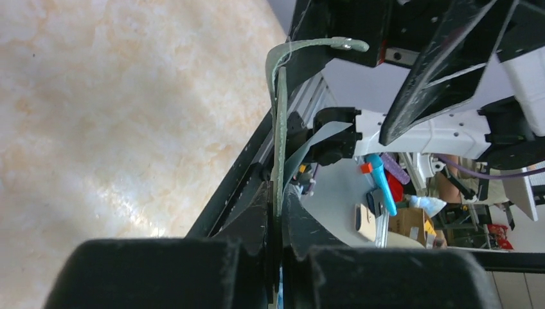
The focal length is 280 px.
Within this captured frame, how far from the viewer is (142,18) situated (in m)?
0.357

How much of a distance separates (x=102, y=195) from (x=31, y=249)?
0.069 m

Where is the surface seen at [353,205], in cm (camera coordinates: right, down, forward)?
(20.9, 14.0, 76.2)

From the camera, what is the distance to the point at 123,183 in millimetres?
298

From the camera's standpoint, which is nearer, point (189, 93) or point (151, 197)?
point (151, 197)

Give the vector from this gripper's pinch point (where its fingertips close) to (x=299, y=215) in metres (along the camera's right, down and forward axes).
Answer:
(0.008, 0.002, -0.051)

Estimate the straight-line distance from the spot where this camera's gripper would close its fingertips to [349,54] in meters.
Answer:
0.139

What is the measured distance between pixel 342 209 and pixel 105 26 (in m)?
0.603

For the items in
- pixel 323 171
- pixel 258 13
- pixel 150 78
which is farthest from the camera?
pixel 323 171

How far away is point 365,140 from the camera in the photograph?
1.436ft

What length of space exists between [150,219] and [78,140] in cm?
11.1

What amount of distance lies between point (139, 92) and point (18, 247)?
19.2cm

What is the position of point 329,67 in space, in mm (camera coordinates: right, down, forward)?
(141, -236, 750)

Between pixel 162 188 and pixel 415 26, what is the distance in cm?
30.4

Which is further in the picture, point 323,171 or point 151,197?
point 323,171

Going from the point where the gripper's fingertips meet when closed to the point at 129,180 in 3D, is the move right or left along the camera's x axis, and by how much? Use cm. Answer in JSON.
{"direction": "left", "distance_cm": 16.3}

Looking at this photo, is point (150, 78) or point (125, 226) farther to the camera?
point (150, 78)

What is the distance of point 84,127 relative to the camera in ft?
0.915

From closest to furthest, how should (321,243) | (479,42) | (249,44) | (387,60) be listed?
(321,243), (479,42), (387,60), (249,44)

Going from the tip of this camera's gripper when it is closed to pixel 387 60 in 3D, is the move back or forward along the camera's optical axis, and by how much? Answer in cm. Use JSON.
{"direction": "forward", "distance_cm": 6.8}

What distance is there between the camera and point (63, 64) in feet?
0.900

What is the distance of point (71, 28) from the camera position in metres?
0.286

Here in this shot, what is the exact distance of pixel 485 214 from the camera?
181.96 inches

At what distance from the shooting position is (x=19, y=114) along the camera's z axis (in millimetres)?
240

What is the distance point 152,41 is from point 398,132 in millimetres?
339

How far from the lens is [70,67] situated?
279 mm

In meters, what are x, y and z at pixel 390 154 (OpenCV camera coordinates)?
(0.419, -0.002, 1.023)
